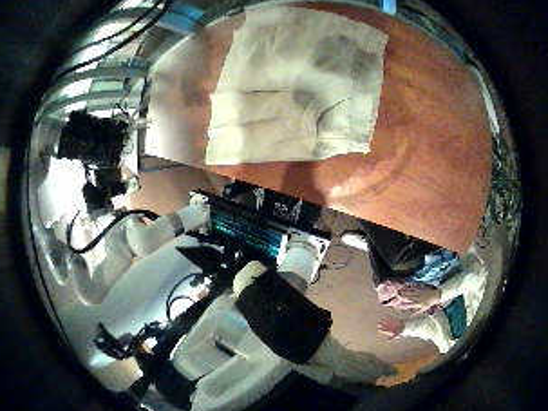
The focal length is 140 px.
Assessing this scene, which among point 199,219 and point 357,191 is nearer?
point 357,191

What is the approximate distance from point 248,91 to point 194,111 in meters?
0.24

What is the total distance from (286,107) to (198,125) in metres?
0.31

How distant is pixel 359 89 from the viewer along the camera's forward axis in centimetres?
16.8

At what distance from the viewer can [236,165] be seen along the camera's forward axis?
0.36m

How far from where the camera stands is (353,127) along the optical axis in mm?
204

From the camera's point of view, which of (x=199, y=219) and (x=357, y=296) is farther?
(x=357, y=296)

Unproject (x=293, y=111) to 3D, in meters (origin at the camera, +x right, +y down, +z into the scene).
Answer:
(0.042, -0.191, 0.241)

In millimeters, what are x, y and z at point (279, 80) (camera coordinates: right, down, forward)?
(13, -257, 215)

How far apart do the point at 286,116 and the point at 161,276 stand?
3.023ft

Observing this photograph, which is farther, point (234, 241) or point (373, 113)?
point (234, 241)

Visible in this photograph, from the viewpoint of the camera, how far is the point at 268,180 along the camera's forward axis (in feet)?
1.10

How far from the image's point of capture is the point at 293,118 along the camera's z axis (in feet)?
0.81

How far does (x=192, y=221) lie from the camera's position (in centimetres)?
48.5

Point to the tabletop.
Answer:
(420,138)

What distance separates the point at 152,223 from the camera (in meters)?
0.36

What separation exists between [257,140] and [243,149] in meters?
0.05

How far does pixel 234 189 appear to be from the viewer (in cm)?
54.1
